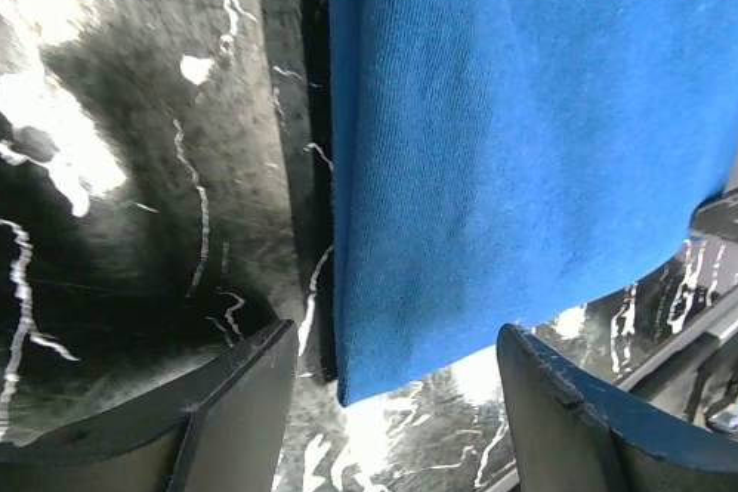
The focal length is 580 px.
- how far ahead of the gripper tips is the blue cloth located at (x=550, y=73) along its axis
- About 70mm.
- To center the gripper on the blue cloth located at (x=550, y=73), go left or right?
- Right.
